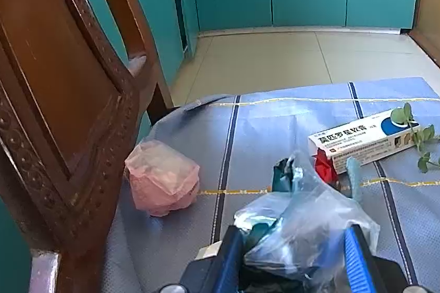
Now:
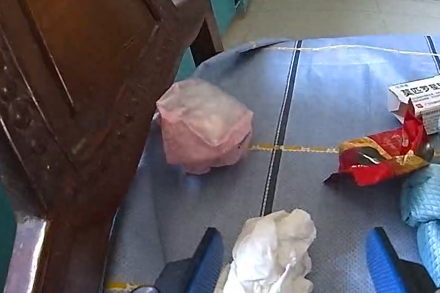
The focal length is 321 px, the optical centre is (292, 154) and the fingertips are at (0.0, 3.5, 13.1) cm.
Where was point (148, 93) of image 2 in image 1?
[118, 155]
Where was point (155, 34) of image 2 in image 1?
[118, 104]
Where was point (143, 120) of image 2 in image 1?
[116, 177]
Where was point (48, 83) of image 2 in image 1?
[50, 155]
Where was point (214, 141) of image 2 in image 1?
[170, 191]
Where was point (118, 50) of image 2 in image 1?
[92, 122]
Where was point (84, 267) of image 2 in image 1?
[83, 291]
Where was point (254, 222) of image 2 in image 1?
[204, 249]
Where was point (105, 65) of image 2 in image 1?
[84, 135]
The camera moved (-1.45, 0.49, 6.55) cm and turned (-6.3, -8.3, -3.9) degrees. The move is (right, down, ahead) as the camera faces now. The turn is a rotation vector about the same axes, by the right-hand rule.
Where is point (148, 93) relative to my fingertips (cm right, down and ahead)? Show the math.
Same point in image 1: (118, 155)
Lens distortion: too large to triangulate
Depth ≈ 19.9 cm
Right of the camera ≈ -9.7 cm
Down from the camera ≈ -4.1 cm
From the fingertips = (right, down, depth) - fingertips = (-9.7, -4.1, 19.9) - (0.0, 3.5, 13.1) = (-9.7, -7.6, 6.8) cm
Between the fingers? no
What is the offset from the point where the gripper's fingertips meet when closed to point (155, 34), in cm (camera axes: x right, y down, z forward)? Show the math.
Same point in image 1: (118, 104)
Lens distortion: too large to triangulate
Depth ≈ 21.6 cm
Right of the camera ≈ -10.5 cm
Down from the camera ≈ -9.1 cm
From the fingertips = (right, down, depth) - fingertips = (-10.5, -9.1, 21.6) - (0.0, 3.5, 13.1) = (-10.5, -12.6, 8.5) cm
Between the fingers? no
